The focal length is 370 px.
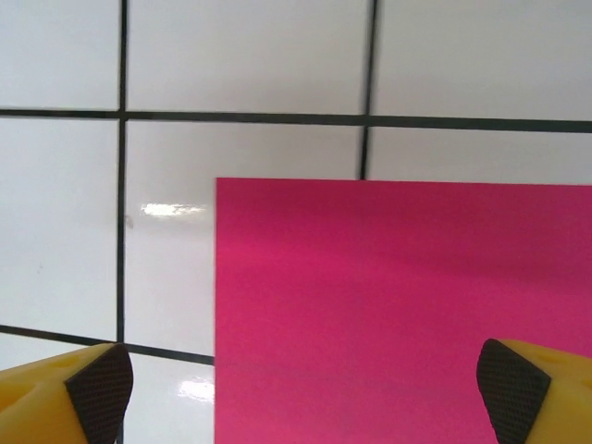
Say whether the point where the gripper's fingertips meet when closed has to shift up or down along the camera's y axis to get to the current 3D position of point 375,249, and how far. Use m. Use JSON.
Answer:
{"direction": "up", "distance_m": 0.026}

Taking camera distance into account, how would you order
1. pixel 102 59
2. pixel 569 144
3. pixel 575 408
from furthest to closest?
pixel 102 59 → pixel 569 144 → pixel 575 408

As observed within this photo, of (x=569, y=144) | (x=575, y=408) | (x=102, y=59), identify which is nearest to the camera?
(x=575, y=408)

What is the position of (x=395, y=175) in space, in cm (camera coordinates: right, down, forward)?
(3.6, -1.9, 13.3)

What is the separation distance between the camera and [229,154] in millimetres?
144

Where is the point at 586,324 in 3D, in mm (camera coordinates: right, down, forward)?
(102, 34, 126)

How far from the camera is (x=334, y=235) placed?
0.14 metres

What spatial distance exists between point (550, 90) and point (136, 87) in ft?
0.51

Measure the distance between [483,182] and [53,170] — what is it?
0.577ft

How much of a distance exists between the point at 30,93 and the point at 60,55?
22 mm

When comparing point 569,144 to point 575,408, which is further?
point 569,144

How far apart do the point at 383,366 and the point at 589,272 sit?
79 mm

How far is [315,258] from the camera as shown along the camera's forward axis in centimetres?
14.1

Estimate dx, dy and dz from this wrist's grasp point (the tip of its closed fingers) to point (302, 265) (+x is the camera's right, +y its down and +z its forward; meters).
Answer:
(0.000, -0.019, 0.050)

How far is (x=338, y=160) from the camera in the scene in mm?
137

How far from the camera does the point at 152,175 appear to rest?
0.15 m

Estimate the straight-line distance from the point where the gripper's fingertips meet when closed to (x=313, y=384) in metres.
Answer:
0.06

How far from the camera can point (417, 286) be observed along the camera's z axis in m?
0.14

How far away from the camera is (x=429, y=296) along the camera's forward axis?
0.443 ft

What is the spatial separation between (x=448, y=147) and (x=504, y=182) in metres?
0.02

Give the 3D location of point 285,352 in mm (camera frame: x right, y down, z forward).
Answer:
(-4, 51, 147)

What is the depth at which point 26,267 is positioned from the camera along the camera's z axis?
0.545 feet

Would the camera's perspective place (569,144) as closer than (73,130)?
Yes

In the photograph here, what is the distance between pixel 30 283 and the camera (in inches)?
6.55

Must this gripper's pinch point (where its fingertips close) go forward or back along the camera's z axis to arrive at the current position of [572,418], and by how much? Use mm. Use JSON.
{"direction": "back", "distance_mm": 30}

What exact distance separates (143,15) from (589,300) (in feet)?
0.65

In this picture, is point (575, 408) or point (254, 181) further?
point (254, 181)
